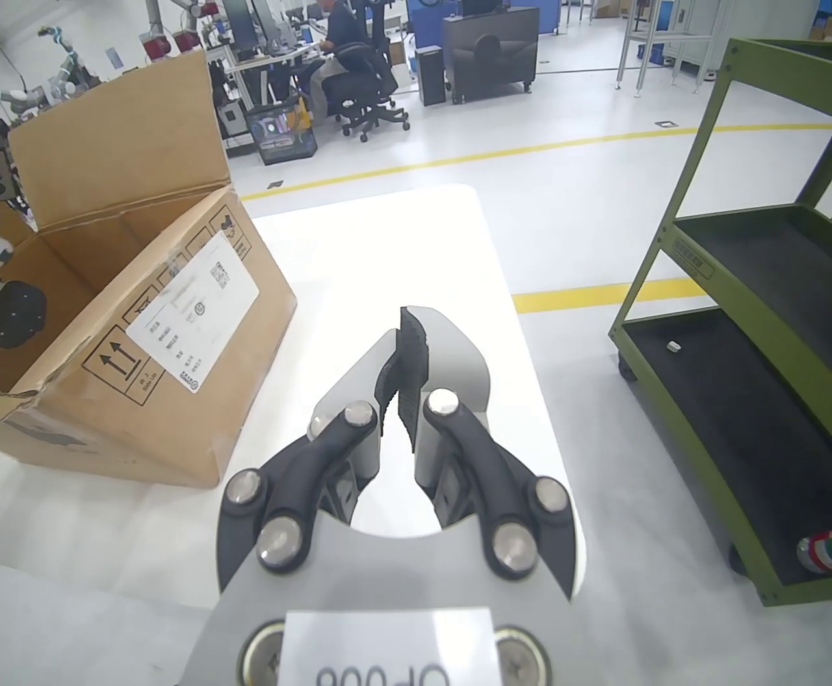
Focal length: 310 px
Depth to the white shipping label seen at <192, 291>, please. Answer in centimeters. roughly 24.8 centimeters
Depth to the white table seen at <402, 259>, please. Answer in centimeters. roughly 43.8 centimeters
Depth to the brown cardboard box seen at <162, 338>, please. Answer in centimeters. roughly 22.0 centimeters
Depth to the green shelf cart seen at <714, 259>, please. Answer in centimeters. roughly 51.1 centimeters
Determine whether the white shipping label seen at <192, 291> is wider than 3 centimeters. yes
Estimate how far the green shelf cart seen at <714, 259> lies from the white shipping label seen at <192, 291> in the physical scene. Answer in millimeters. roughly 776 millimeters
